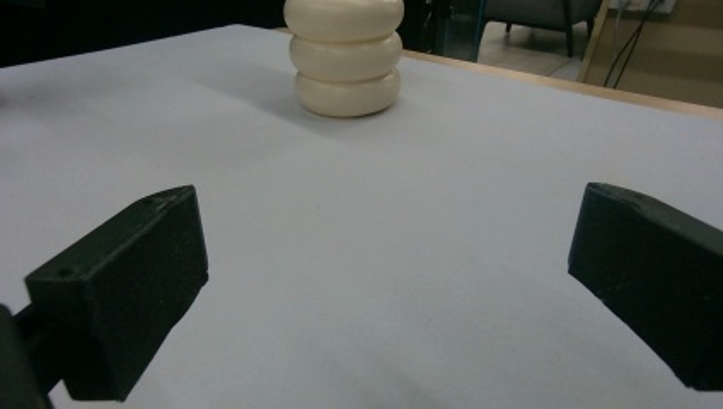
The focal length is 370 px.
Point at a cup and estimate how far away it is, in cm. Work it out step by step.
Location: (345, 55)
Edge pixels: (290, 58), (398, 58)
Apparent span = 398 - 290 = 108 px
Actual span ≈ 9.5 cm
Depth = focal length * actual span / apparent span = 370 * 9.5 / 108 = 32.5 cm
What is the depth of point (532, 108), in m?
0.35
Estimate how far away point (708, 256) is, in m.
0.06
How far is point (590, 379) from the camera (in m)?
0.14
